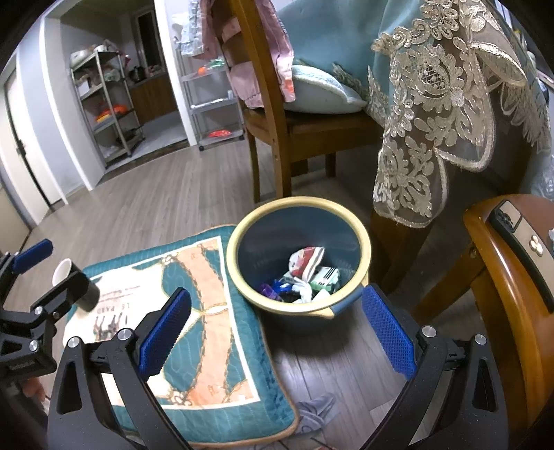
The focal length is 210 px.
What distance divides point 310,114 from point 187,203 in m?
0.767

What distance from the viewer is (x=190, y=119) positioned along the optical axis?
138.1 centimetres

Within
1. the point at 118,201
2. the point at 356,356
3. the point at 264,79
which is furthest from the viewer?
the point at 118,201

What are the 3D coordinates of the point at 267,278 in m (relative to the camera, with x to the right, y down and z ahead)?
(-0.029, 0.134, 0.568)

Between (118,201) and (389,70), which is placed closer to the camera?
(389,70)

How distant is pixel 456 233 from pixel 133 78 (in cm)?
402.4

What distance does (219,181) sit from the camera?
3.529 feet

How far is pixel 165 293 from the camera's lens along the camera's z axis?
0.371 meters

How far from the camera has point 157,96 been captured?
245.0 cm

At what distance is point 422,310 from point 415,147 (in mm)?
293

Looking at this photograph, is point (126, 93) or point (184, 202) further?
point (126, 93)

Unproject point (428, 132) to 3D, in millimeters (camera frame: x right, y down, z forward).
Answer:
(190, -122, 200)

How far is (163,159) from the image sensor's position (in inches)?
57.20

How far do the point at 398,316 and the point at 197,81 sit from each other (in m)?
1.687

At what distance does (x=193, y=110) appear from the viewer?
3.939ft

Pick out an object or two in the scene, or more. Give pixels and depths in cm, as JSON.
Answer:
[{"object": "wooden chair", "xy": [274, 114], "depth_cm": 36.7}, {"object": "trash bin", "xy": [360, 242], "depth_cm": 37.2}, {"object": "wooden floor", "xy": [156, 194], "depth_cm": 109.2}]

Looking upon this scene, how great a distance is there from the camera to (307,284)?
0.482 m

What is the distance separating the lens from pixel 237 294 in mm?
351
